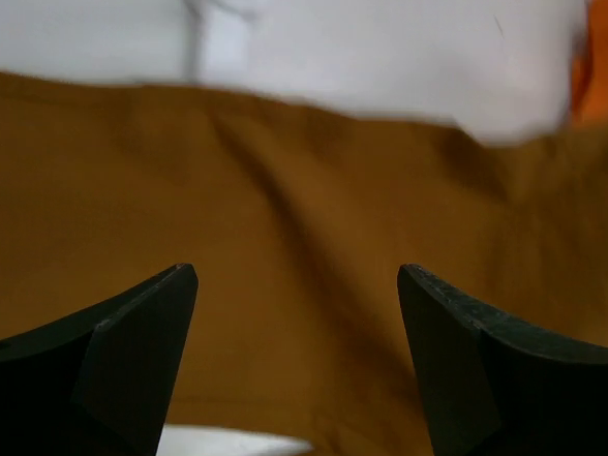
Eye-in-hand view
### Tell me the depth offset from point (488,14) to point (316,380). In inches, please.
-4.9

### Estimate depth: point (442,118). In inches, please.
14.6

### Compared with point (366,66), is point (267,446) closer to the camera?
Yes.

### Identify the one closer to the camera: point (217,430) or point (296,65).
point (217,430)

